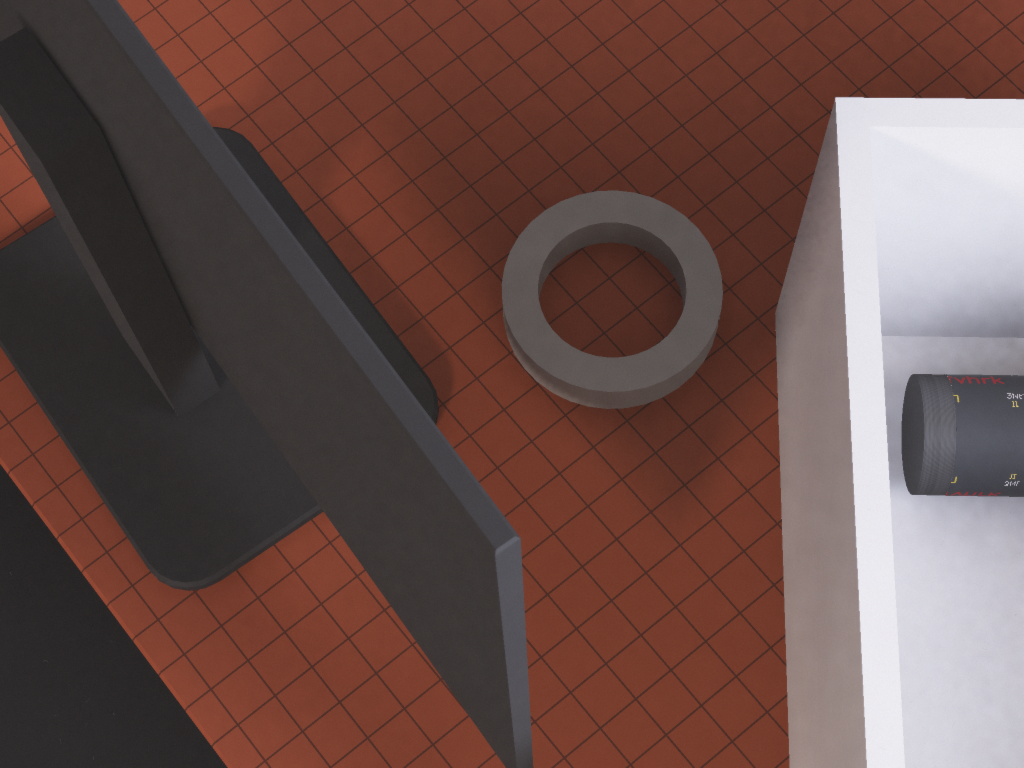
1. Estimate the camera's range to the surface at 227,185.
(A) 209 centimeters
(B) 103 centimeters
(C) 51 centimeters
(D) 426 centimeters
(C) 51 centimeters
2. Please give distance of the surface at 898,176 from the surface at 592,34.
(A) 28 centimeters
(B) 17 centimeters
(A) 28 centimeters
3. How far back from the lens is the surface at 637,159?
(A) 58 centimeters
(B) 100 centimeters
(B) 100 centimeters
